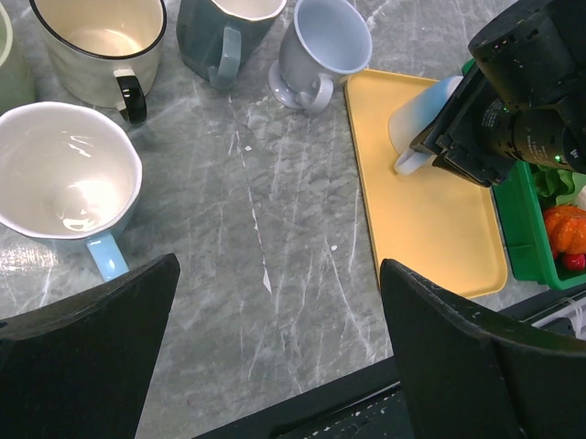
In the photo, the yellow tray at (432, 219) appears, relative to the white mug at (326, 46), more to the right.
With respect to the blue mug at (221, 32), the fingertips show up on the right side of the frame.
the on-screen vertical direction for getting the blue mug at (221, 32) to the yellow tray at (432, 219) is down
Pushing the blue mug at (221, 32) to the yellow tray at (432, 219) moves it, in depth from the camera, farther
